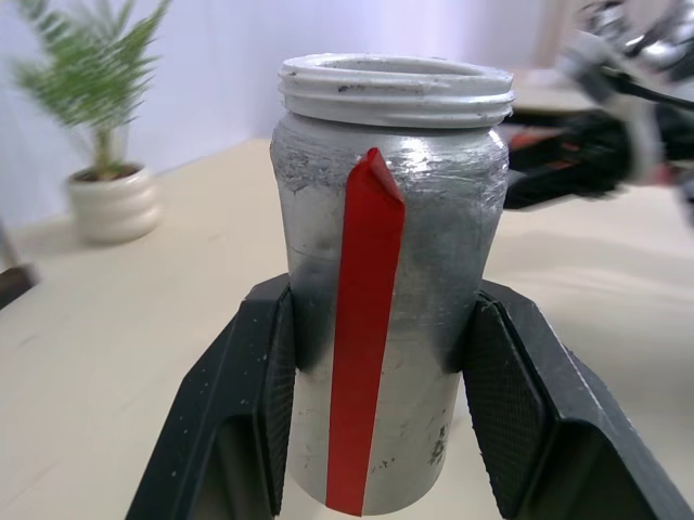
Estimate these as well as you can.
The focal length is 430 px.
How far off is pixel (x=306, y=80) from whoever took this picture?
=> 6.5 cm
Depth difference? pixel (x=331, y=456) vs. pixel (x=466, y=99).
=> 2.8 cm
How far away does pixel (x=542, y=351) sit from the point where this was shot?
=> 6.5 cm
